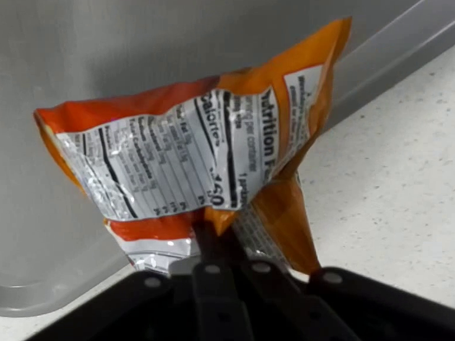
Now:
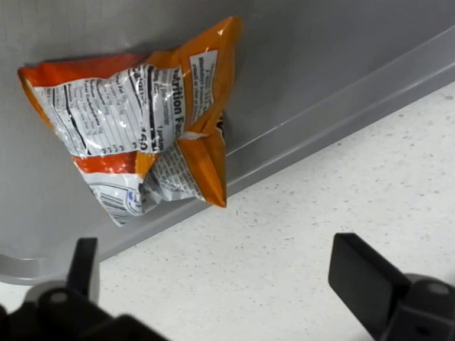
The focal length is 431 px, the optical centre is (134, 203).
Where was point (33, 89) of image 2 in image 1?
moved
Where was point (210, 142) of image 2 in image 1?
moved
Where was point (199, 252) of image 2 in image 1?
hidden
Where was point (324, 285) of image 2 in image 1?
hidden
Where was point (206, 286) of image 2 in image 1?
hidden
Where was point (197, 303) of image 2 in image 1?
hidden
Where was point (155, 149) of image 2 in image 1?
moved
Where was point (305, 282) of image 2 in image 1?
hidden
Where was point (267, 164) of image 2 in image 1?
hidden
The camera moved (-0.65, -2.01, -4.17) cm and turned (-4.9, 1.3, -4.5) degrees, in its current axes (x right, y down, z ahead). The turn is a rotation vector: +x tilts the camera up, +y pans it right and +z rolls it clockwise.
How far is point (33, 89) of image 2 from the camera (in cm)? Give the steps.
Same point in image 1: it moved, so can't triangulate
Depth by eye: about 24.0 cm
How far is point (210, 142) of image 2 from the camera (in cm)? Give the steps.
Same point in image 1: it moved, so can't triangulate
Depth by eye: about 23.9 cm
